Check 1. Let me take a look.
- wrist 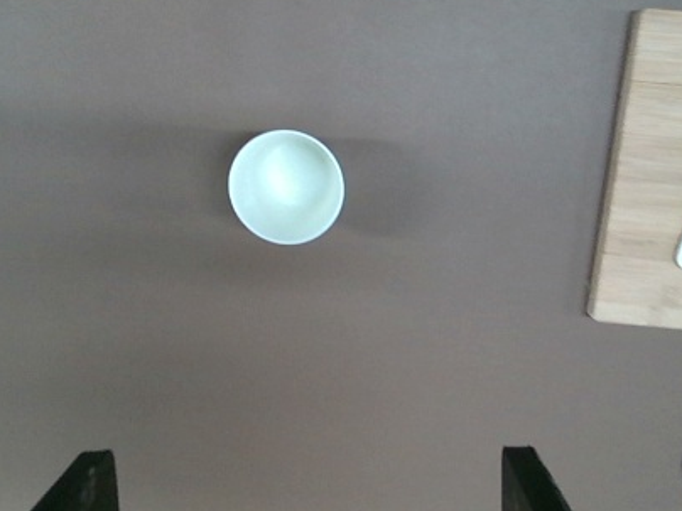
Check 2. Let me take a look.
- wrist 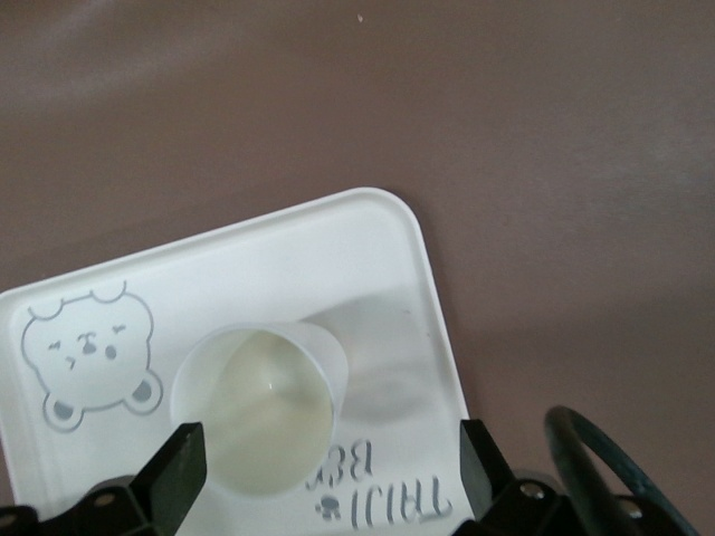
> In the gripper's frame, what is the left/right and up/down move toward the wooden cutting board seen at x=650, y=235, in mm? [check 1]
240 mm to the right and 10 mm up, roughly.
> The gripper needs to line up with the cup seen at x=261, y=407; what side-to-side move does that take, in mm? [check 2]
Looks like 47 mm to the left.
